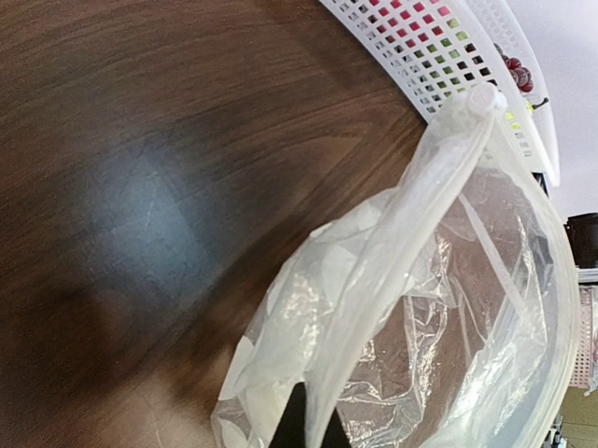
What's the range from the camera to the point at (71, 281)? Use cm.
10.7
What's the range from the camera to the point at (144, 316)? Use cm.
12.5
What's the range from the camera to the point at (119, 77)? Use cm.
12.6
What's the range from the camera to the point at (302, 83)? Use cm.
19.3
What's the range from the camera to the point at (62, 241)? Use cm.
10.7
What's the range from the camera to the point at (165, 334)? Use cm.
12.9
